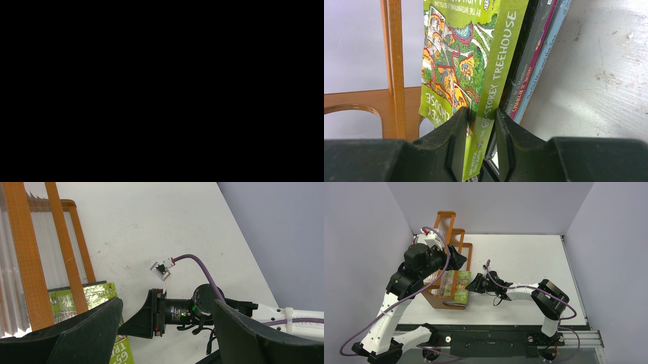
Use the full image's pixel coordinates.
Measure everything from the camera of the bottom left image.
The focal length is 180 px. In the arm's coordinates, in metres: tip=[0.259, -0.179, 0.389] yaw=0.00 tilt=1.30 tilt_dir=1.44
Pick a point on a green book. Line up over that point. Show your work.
Green book: pixel (98, 298)
Going straight down, the gripper lands at: (110, 336)
Error right in the image ~ -0.048 m
Error up in the image ~ 0.068 m
Image right, in the arm's axes = (cos(yaw), sin(yaw)) = (cos(0.00), sin(0.00)) = (1.000, 0.000)
Image up, in the arm's axes = (-sin(yaw), cos(yaw)) = (0.000, 1.000)
Move = error right * image right + error up * image up = -0.048 * (1.000, 0.000) + 0.068 * (0.000, 1.000) = (-0.048, 0.068) m
Goal = tip + move = (0.259, -0.179) + (-0.048, 0.068) = (0.211, -0.111) m
Distance to move = sqrt((-0.048)**2 + 0.068**2) = 0.083 m
Already lined up (within 0.02 m)? 0.083 >= 0.02, so no
